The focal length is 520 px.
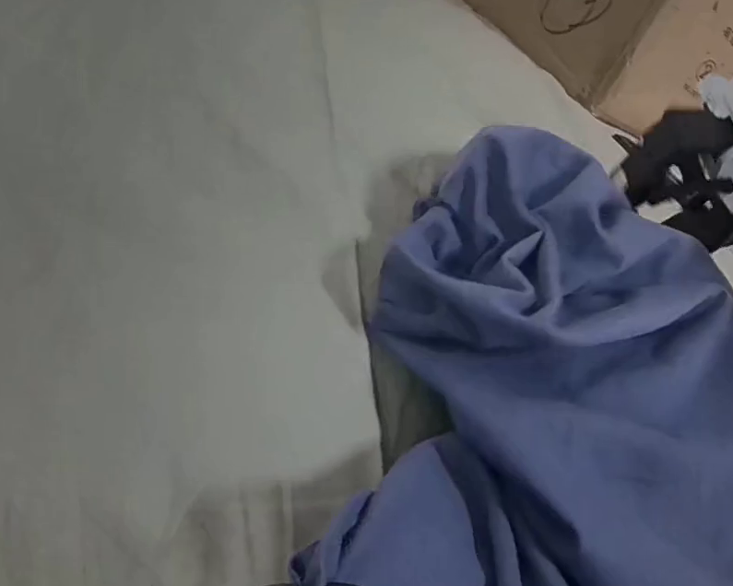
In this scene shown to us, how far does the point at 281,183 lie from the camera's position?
0.833 ft

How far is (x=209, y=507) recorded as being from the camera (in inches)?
5.49

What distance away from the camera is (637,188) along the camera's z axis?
29.6 centimetres

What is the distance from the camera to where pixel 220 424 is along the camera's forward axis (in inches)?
6.25

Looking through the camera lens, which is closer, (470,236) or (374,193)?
(470,236)

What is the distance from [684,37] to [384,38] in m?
0.420

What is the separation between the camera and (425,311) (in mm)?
201

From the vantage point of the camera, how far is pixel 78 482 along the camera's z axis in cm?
12.8

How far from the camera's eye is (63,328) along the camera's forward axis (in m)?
0.158

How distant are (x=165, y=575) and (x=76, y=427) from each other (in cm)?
5.2

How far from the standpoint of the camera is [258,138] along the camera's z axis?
0.274 meters

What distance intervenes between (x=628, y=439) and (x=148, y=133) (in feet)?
0.844

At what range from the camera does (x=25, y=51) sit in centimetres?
26.7

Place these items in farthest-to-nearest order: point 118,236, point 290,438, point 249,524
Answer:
point 118,236
point 290,438
point 249,524

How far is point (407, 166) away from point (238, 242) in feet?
0.450

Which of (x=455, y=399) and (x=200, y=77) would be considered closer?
(x=455, y=399)

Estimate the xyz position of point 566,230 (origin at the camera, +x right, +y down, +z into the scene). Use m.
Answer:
(0.089, -0.029, 0.224)

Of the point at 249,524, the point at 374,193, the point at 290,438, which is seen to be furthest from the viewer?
the point at 374,193

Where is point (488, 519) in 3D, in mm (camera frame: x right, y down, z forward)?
(41, 72, 155)

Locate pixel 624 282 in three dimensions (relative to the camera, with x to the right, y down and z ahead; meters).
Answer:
(0.115, -0.007, 0.217)

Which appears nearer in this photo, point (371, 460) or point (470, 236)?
point (371, 460)

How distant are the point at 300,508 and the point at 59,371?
89mm

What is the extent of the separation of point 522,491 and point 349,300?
0.340 ft
